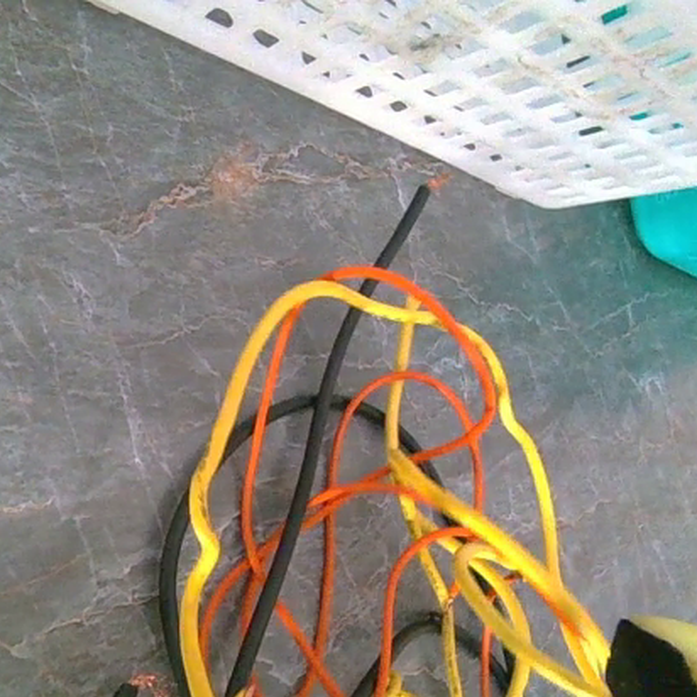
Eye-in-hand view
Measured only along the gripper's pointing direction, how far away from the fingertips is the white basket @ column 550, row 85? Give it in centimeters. Around 9.4 cm
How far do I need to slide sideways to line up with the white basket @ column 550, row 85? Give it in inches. Right by 2.3 in
